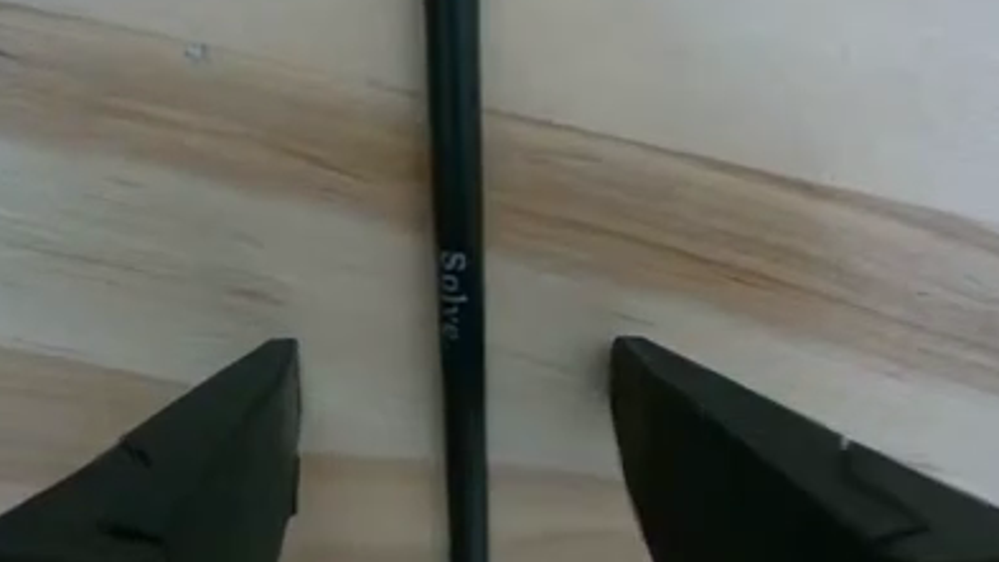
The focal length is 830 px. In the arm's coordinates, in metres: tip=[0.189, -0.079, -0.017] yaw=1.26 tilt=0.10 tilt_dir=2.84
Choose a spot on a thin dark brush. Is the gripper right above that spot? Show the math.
Thin dark brush: pixel (451, 217)
Going straight down, the gripper lands at: (462, 365)
Offset right in the picture ~ -0.002 m
Offset up in the picture ~ 0.020 m
Picture right, in the arm's axes = (cos(yaw), sin(yaw)) = (cos(1.26), sin(1.26)) = (0.306, 0.952)
Picture up, in the arm's axes = (-sin(yaw), cos(yaw)) = (-0.952, 0.306)
Move = offset right * picture right + offset up * picture up = -0.002 * (0.306, 0.952) + 0.020 * (-0.952, 0.306) = (-0.020, 0.004) m
New position = tip + move = (0.189, -0.079) + (-0.020, 0.004) = (0.169, -0.075) m
Distance to move = sqrt((-0.020)**2 + 0.004**2) = 0.02040 m
Lined up (within 0.02 m)? 0.02040 >= 0.02, so no
